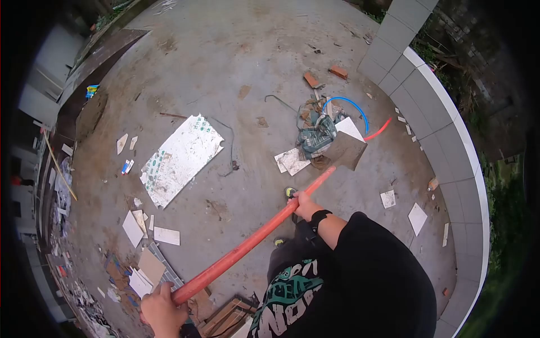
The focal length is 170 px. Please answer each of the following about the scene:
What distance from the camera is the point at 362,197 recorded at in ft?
4.398

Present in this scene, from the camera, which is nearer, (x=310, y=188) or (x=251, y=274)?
(x=310, y=188)

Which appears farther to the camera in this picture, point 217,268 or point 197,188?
point 197,188

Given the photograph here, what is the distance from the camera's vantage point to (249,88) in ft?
4.928

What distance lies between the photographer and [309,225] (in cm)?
46.1

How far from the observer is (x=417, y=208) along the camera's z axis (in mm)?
1306

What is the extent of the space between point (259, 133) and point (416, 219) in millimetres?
1796

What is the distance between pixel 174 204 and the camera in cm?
133.1

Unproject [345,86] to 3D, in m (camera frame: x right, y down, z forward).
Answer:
(0.753, -0.892, 1.541)

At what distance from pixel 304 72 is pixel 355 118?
67.9 centimetres

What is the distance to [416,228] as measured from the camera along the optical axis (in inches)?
50.19

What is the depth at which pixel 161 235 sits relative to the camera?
1.288m

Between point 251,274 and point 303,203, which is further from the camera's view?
point 251,274

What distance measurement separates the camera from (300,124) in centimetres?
142.9

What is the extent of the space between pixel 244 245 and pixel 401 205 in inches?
63.43

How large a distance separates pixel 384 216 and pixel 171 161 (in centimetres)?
199.9

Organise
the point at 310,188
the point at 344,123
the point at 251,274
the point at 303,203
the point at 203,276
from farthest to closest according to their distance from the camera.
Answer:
1. the point at 344,123
2. the point at 251,274
3. the point at 310,188
4. the point at 303,203
5. the point at 203,276

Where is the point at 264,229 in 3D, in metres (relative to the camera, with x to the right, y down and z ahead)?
(-0.025, 0.160, 0.456)

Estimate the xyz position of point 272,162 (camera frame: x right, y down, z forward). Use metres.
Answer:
(-0.014, -0.071, 1.381)

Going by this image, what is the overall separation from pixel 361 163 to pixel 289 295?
1392mm

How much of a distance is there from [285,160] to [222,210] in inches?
25.48

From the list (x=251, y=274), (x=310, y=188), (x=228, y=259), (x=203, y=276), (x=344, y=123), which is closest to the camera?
(x=203, y=276)

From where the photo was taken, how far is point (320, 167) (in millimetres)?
1372
